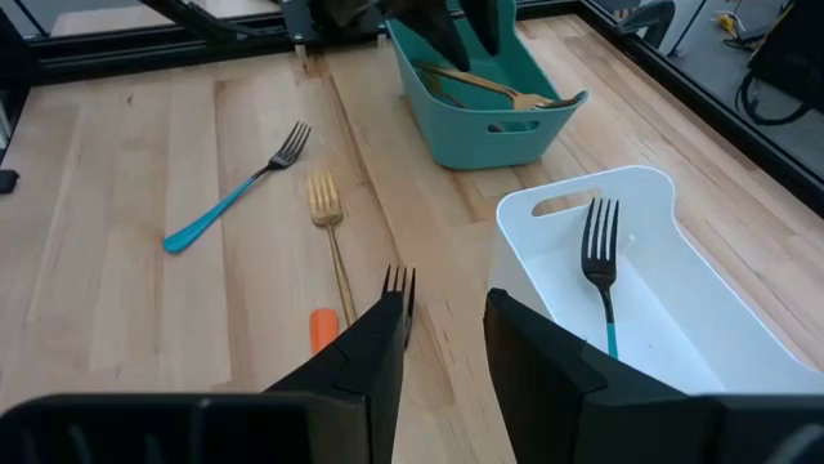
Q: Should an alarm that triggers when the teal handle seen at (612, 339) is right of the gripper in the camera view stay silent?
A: no
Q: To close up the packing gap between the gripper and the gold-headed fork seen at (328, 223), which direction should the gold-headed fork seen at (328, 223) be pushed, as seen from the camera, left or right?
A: right
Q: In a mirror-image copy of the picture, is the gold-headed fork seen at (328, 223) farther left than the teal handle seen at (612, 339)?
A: no
